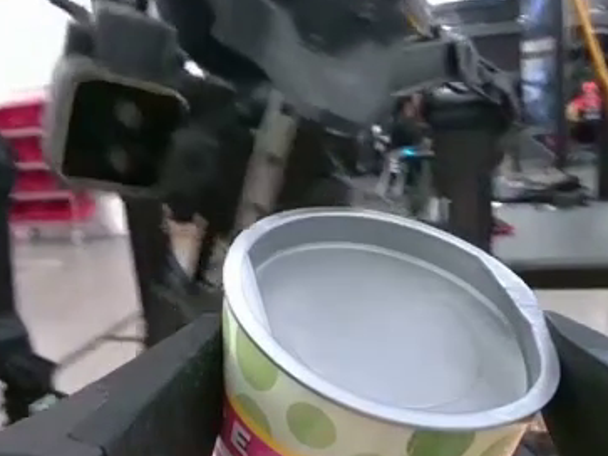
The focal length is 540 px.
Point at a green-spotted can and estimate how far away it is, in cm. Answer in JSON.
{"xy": [379, 378], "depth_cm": 10.8}
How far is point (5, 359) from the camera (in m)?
0.685
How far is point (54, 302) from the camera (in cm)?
399.1
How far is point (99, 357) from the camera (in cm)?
307.0
